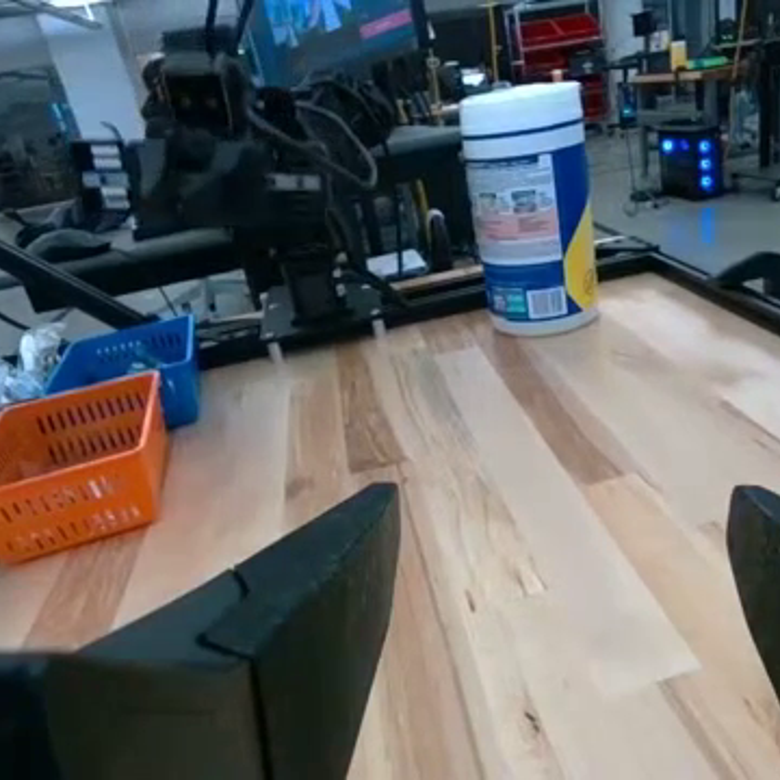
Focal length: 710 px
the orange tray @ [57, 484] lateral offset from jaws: 27 cm left
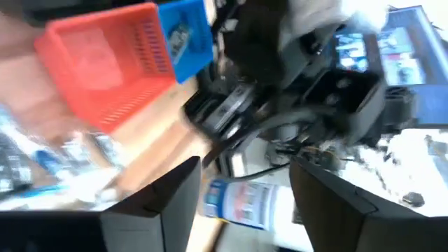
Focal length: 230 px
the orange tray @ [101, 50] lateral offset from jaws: 17 cm left
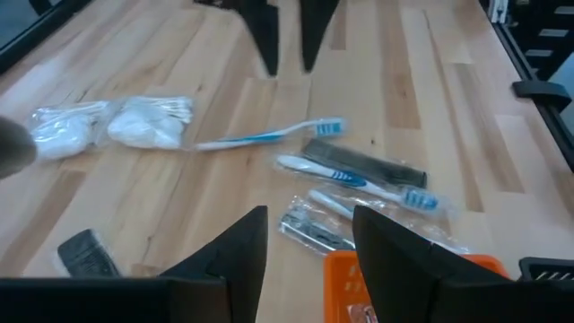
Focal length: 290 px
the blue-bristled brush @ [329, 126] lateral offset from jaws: 4 cm right
